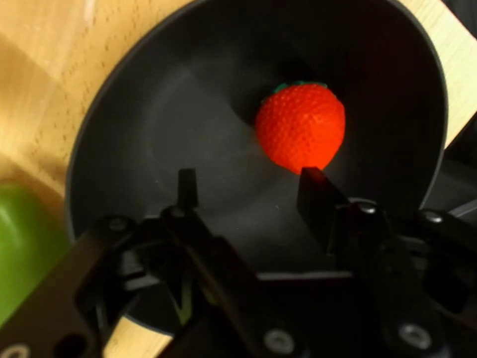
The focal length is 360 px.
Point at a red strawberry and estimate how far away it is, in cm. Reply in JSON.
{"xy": [299, 125], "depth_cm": 16.9}
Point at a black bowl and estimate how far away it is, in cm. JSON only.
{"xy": [169, 122], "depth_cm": 19.3}
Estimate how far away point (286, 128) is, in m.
0.17
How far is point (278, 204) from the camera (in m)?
0.23
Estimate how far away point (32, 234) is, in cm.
17.0
